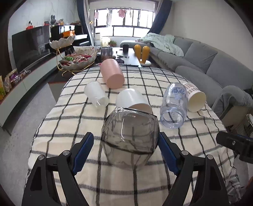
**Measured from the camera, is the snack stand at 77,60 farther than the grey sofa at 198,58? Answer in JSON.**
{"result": false}

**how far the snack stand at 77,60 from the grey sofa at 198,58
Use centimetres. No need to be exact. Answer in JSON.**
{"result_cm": 176}

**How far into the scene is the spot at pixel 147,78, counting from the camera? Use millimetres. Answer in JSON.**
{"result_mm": 383}

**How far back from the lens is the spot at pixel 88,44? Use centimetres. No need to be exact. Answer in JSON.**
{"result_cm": 250}

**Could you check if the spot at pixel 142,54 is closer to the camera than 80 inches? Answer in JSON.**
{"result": true}

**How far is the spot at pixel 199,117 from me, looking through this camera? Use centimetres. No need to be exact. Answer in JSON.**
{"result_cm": 24}

